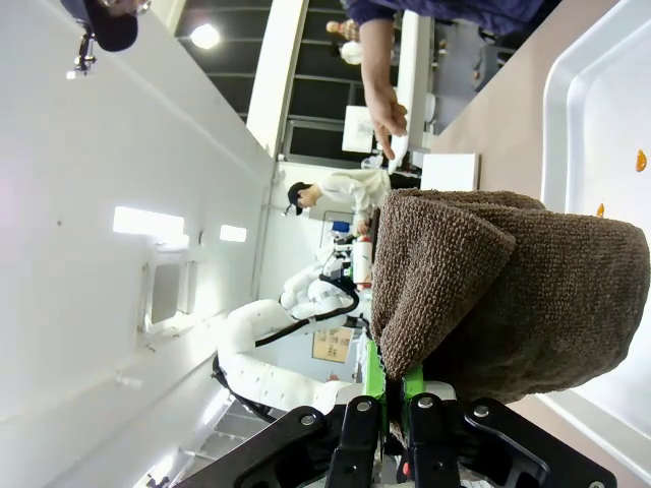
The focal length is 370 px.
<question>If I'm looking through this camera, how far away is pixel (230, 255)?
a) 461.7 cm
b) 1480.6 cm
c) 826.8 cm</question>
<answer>a)</answer>
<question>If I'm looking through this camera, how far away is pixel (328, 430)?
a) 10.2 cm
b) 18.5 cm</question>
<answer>a)</answer>
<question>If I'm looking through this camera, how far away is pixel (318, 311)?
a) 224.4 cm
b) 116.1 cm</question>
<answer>b)</answer>
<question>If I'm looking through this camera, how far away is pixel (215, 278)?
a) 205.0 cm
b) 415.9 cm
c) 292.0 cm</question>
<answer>b)</answer>
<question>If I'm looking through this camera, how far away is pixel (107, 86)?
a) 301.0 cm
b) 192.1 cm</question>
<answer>b)</answer>
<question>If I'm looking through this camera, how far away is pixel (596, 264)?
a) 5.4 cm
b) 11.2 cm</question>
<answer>b)</answer>
